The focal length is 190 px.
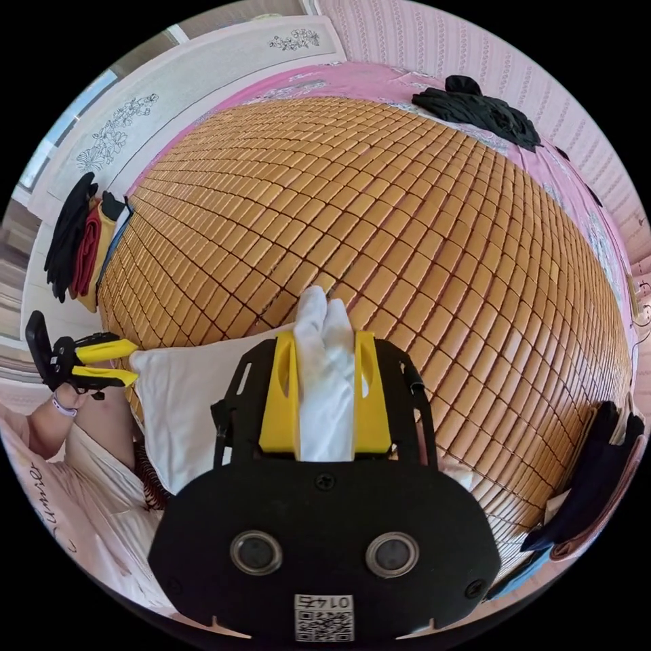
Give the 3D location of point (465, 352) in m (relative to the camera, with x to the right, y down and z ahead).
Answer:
(0.132, 0.020, 0.151)

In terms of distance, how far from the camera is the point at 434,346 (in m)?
0.157

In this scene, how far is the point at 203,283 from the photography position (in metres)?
0.197

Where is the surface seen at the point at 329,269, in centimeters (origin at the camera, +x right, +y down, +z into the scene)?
(0.3, -6.1, 17.9)

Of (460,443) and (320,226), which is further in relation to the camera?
(320,226)

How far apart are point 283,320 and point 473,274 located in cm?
20.2

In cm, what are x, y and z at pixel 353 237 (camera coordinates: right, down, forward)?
(2.8, -9.8, 18.1)

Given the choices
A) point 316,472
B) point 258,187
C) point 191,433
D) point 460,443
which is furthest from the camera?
point 258,187

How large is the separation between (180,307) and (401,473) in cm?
26.8

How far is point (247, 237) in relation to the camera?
0.650 ft

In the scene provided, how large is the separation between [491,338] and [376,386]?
0.161 m

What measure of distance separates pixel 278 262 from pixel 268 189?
0.122 meters

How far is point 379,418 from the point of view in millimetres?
66

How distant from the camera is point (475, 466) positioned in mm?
127

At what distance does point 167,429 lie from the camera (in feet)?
0.582

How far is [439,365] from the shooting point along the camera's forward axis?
153 millimetres

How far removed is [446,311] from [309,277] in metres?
0.137

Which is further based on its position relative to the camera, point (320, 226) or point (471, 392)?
point (320, 226)

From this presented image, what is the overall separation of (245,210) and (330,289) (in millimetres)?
164

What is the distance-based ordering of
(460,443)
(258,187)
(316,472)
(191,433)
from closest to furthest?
(316,472) < (460,443) < (191,433) < (258,187)

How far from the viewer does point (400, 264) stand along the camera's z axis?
171 millimetres

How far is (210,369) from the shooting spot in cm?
17.7

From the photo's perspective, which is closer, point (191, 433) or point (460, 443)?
point (460, 443)
